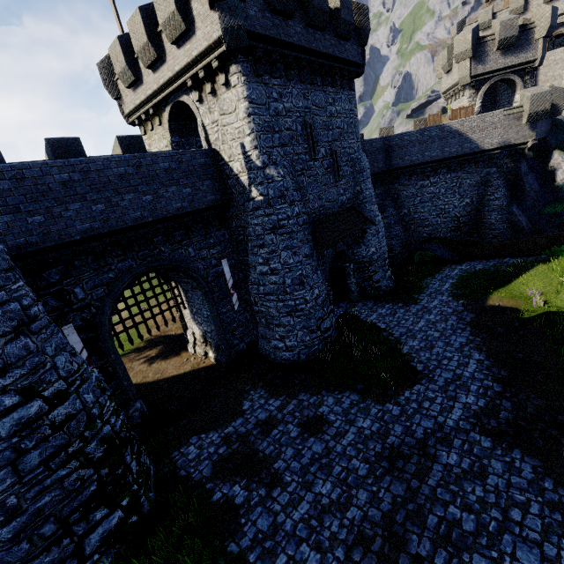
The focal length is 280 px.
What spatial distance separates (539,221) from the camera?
22062 millimetres

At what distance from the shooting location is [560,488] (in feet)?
23.4

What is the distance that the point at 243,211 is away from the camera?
560 inches

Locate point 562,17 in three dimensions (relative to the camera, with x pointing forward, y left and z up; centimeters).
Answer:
(3166, -3151, 2973)

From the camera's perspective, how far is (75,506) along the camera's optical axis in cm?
741

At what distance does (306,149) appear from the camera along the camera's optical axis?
14.5 m

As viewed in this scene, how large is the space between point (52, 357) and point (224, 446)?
6634 mm

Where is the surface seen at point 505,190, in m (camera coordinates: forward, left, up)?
(22.70, -17.99, 7.34)

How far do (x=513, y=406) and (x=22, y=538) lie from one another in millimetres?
14648

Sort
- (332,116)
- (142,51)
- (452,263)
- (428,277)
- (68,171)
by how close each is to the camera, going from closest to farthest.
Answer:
1. (68,171)
2. (142,51)
3. (332,116)
4. (428,277)
5. (452,263)

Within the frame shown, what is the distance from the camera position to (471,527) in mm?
6766

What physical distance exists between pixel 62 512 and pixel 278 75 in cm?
1684

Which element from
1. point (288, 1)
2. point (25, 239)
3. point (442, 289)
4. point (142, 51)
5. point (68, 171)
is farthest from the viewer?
point (442, 289)

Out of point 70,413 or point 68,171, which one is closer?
point 70,413

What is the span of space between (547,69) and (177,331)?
47577mm

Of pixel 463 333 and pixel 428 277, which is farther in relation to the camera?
pixel 428 277

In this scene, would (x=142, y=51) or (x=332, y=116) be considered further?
(x=332, y=116)

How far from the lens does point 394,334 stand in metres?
15.2

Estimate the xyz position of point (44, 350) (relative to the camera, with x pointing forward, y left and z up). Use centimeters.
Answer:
(727, 612, -176)

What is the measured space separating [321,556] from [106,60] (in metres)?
23.9

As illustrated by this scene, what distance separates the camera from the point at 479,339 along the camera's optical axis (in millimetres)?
13336

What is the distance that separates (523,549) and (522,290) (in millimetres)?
14238

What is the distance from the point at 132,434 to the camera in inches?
388
